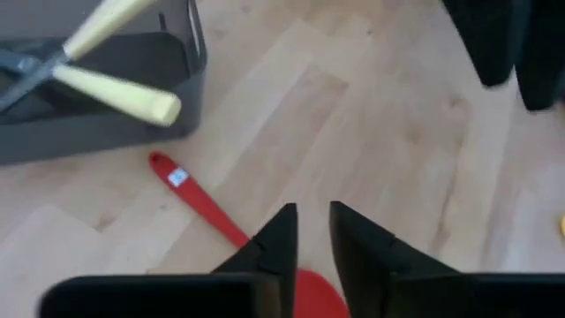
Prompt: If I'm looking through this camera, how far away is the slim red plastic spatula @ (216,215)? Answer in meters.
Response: Roughly 0.217 meters.

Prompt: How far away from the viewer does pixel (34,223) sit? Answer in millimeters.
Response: Roughly 199 millimeters.

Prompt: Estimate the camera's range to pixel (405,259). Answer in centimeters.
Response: Roughly 6.3 centimeters.

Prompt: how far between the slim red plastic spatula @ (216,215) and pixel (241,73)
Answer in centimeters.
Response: Roughly 14.7 centimeters.

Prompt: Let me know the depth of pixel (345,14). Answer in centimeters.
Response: Roughly 35.7 centimeters.

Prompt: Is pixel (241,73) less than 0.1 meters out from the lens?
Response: No.

